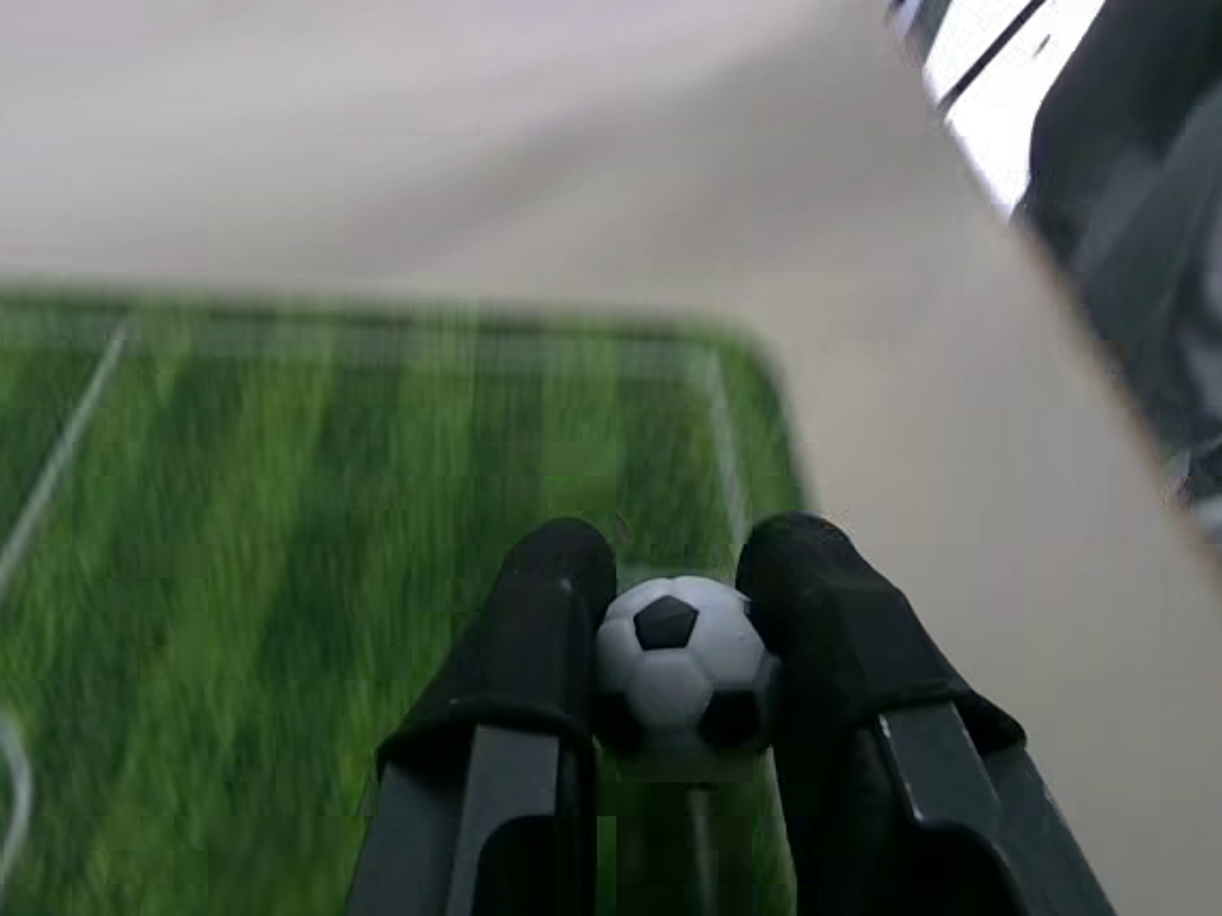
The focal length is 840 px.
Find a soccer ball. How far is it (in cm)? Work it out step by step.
Pixel: (685, 664)
Edges: (680, 780), (691, 577)
Apparent span = sqrt((691 - 680)^2 + (780 - 577)^2) = 203 px
Real span ≈ 2.1 cm
Distance = focal length * real span / apparent span = 840 * 2.1 / 203 = 8.7 cm
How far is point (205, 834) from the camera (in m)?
0.110
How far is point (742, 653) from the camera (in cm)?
8.2
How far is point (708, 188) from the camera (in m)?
0.218
